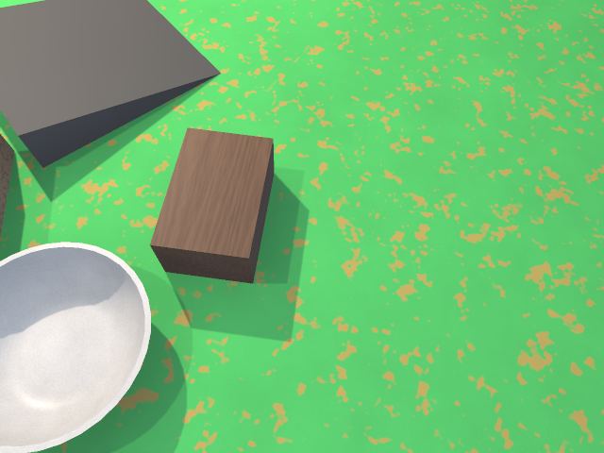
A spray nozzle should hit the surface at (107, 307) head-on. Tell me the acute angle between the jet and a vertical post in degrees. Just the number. 28
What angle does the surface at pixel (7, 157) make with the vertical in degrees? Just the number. 0
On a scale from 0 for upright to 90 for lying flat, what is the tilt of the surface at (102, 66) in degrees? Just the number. 77
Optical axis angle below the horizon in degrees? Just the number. 62
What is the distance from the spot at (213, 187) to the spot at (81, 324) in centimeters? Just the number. 11
